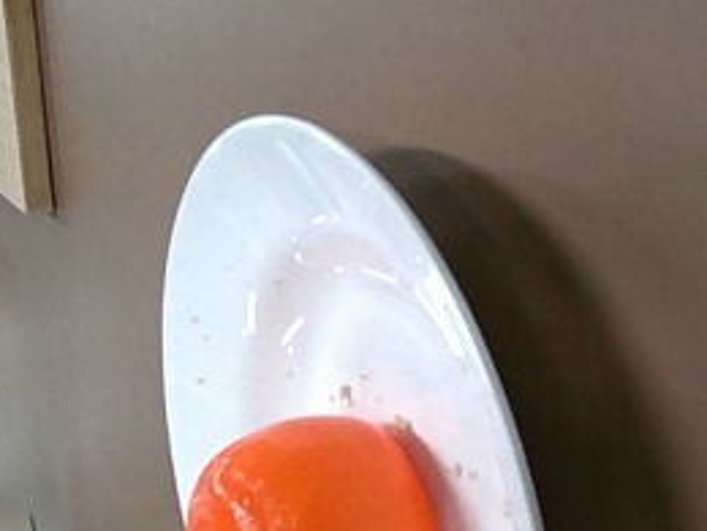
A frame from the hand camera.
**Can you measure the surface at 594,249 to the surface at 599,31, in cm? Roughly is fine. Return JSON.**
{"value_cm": 4}

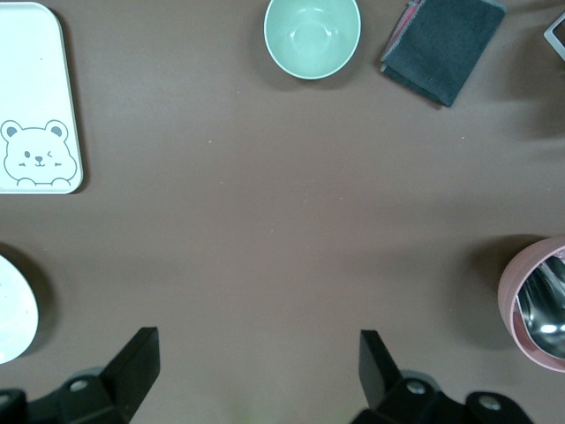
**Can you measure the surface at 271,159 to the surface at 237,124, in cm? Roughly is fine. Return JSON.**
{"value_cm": 7}

